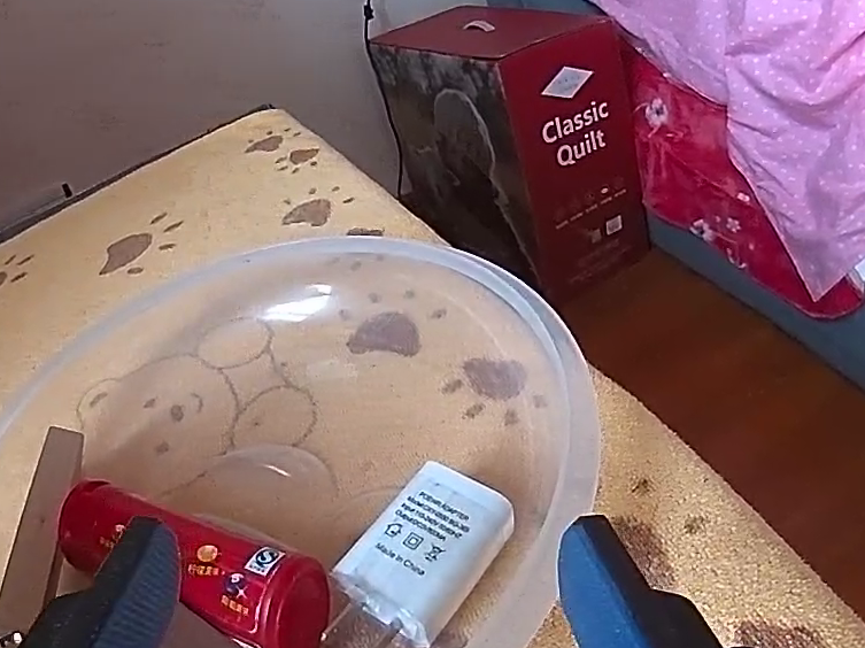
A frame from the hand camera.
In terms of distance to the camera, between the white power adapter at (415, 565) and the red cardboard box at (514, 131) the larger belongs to the red cardboard box.
